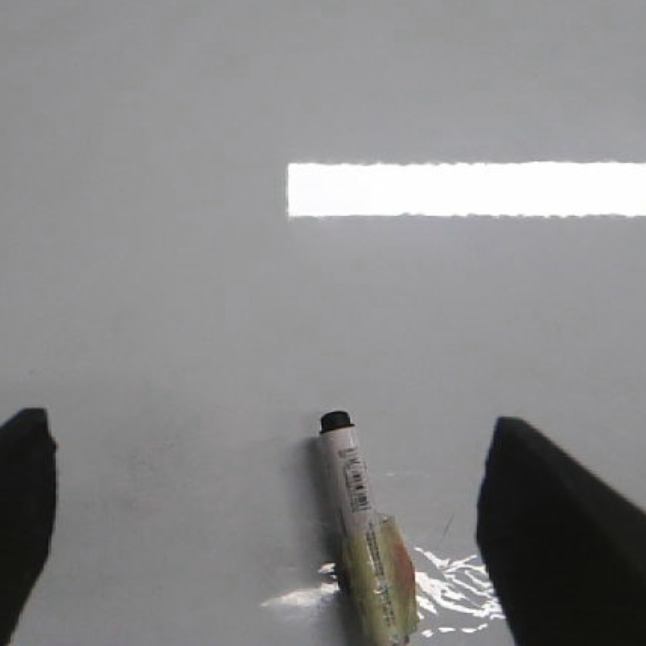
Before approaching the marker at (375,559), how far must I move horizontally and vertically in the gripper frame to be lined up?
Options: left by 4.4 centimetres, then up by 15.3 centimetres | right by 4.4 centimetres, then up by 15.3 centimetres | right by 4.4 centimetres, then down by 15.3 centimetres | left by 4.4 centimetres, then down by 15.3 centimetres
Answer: right by 4.4 centimetres, then down by 15.3 centimetres
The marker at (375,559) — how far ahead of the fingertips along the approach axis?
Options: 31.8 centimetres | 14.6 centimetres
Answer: 14.6 centimetres
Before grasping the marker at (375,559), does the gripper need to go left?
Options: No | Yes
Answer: No
